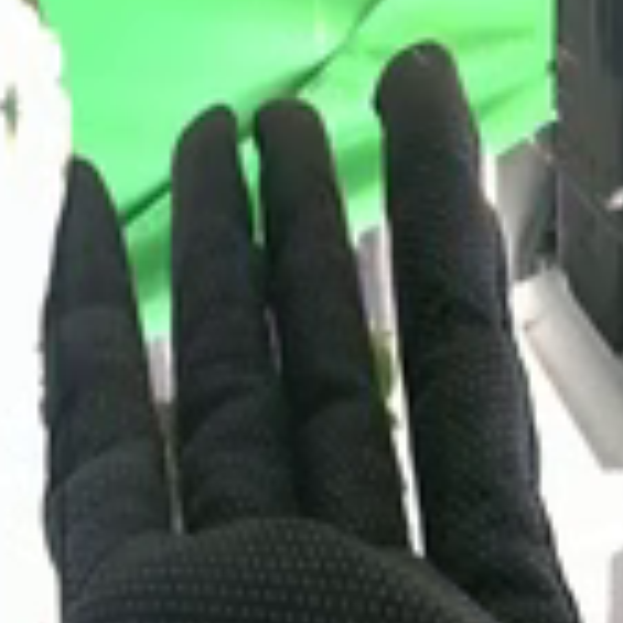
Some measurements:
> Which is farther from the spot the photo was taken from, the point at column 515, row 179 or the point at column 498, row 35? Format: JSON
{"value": "point at column 515, row 179"}
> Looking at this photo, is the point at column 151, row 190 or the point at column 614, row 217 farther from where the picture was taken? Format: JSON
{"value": "point at column 614, row 217"}
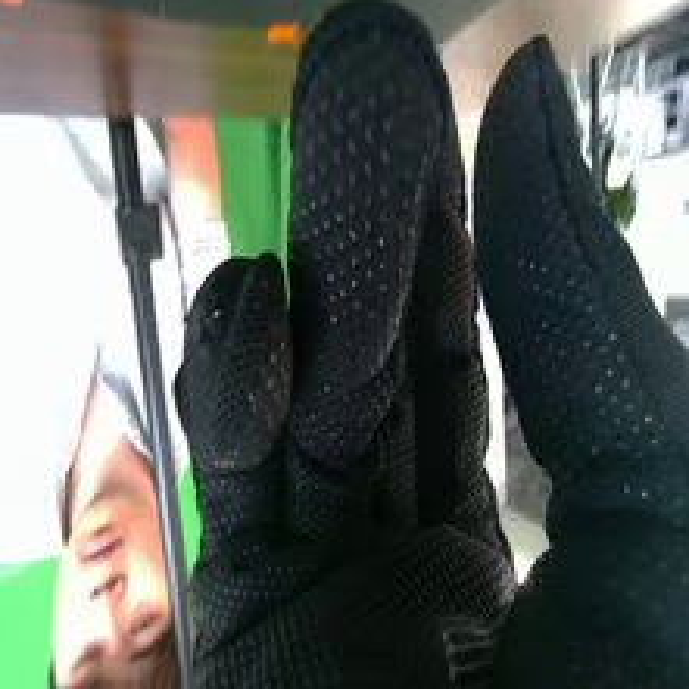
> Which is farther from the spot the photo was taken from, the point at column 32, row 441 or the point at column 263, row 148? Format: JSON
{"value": "point at column 263, row 148"}
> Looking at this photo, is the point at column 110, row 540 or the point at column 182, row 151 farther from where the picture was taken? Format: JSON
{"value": "point at column 182, row 151"}
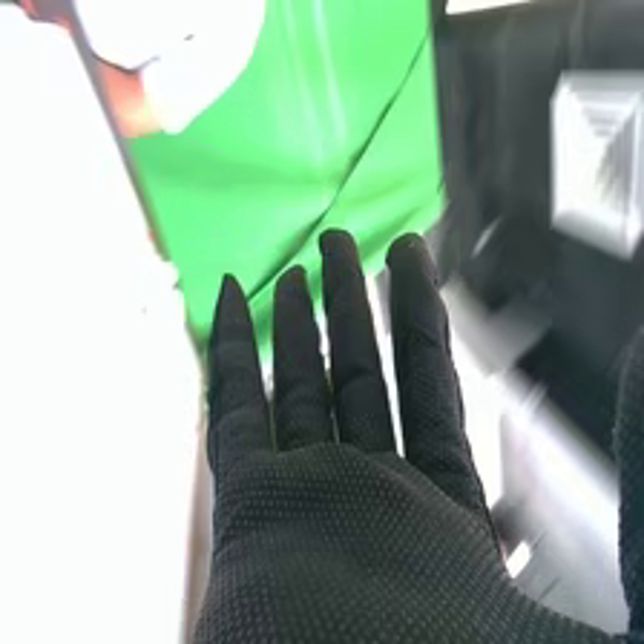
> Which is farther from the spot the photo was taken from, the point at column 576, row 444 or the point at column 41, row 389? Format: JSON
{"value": "point at column 576, row 444"}
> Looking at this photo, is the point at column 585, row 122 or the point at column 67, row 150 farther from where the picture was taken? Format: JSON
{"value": "point at column 585, row 122"}
